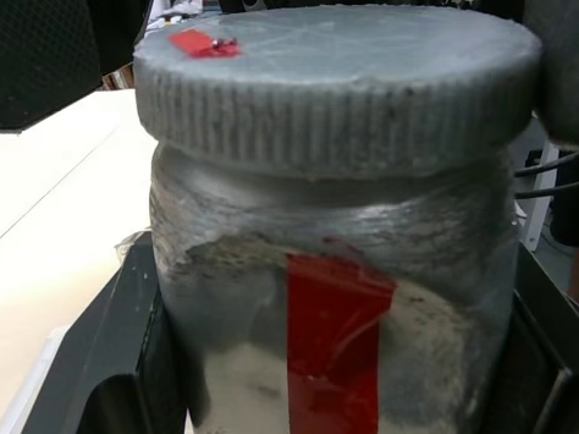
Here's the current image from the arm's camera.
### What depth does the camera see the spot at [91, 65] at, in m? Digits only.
0.090

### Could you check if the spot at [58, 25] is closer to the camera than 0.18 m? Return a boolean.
True

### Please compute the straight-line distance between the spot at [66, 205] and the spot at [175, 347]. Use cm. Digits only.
39.1

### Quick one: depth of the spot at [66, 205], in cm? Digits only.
41.4

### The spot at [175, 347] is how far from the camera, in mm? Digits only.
69

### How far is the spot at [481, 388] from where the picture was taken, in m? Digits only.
0.067

